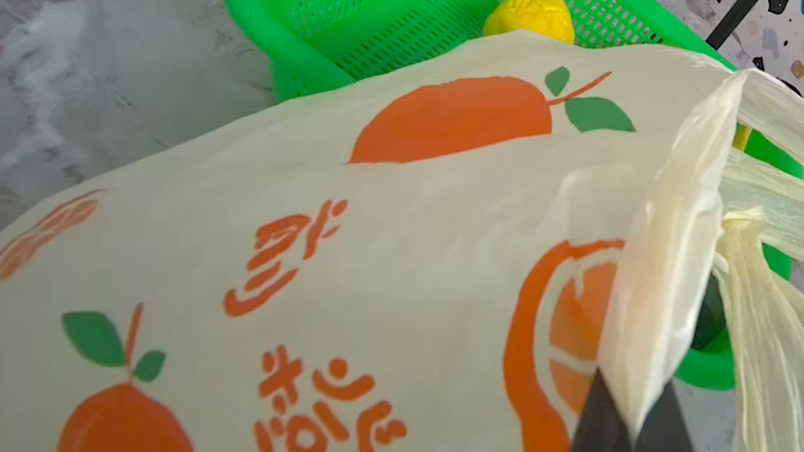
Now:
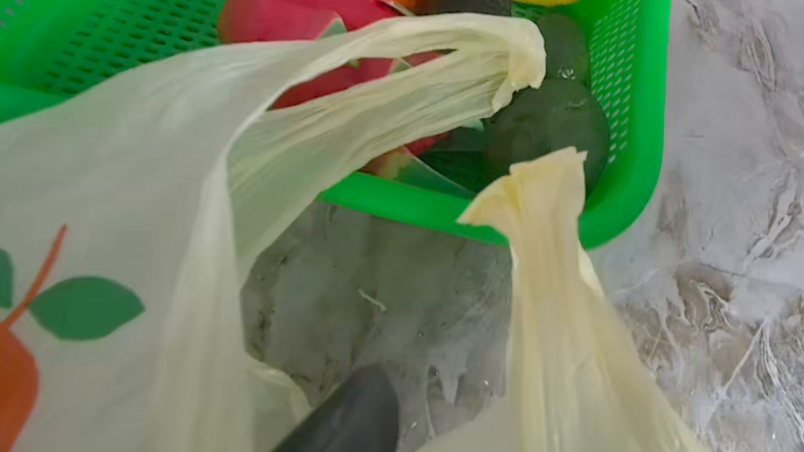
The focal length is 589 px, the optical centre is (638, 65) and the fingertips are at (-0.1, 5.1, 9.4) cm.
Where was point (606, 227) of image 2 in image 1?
[713, 376]
